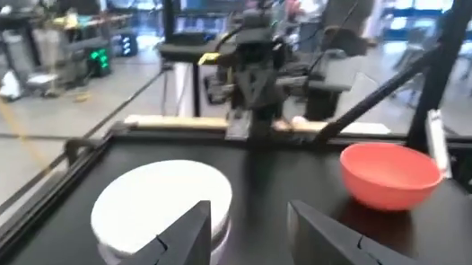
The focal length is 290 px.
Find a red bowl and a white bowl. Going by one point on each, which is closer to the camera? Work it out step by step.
Red bowl: pixel (388, 175), depth ≈ 52.3 cm
White bowl: pixel (162, 211), depth ≈ 33.5 cm
Depths: 33.5 < 52.3
Answer: white bowl
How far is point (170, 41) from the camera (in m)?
1.19
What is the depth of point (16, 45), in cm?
358.5
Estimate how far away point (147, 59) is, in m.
5.30
